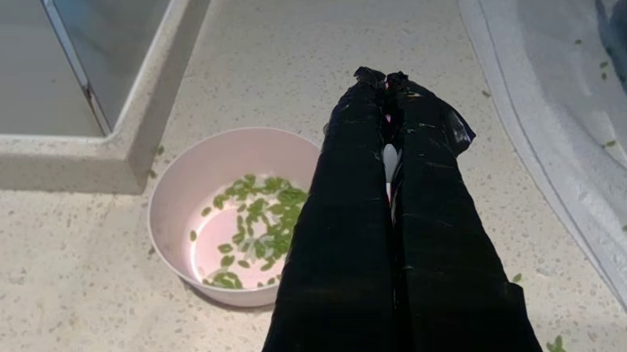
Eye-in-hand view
### Depth to pixel 245,14, please. Give it in cm.
Approximately 51.2cm

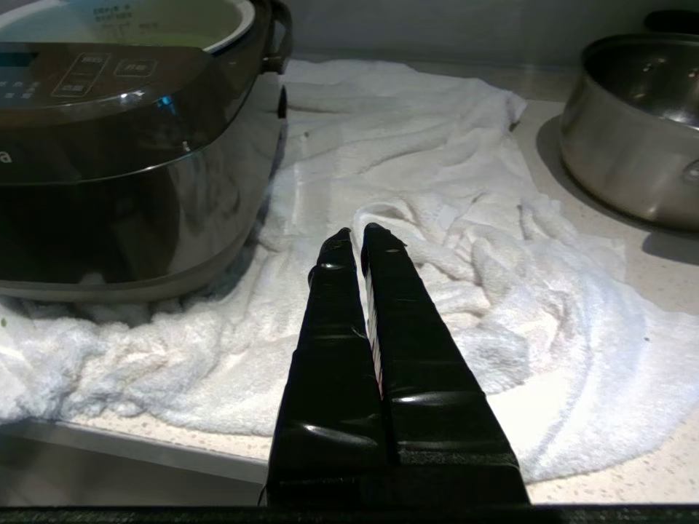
### Depth to pixel 383,97, please. Give it in cm.
Approximately 61.9cm

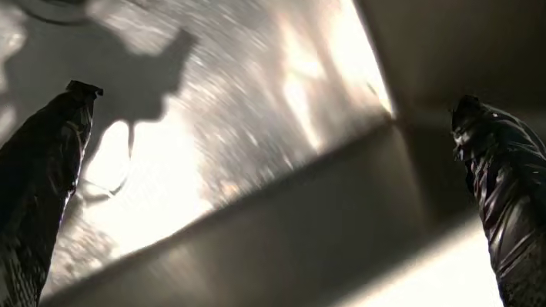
### Depth to pixel 219,16, please. Give it in cm.
Approximately 44.9cm

